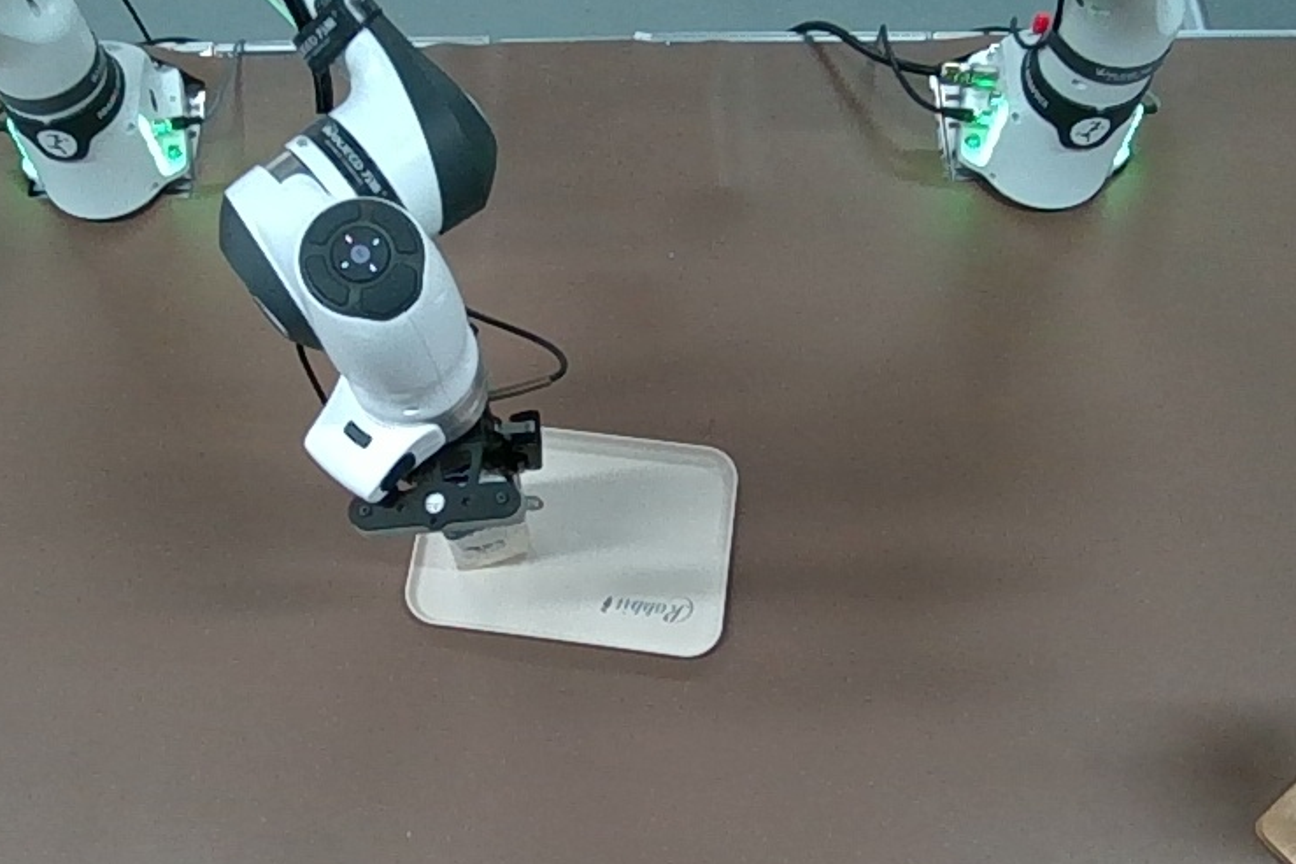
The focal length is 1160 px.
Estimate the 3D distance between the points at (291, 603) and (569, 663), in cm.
27.7
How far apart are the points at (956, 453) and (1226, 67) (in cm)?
61.8
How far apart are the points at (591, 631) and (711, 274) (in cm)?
42.2
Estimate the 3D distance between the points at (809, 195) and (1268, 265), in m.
0.495
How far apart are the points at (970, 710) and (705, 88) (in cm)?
75.4
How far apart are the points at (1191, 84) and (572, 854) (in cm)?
111.5
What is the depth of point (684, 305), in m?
1.232
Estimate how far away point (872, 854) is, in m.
1.028
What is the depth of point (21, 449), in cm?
119.1
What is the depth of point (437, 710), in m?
1.085
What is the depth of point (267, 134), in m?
1.320
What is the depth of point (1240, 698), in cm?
107.0
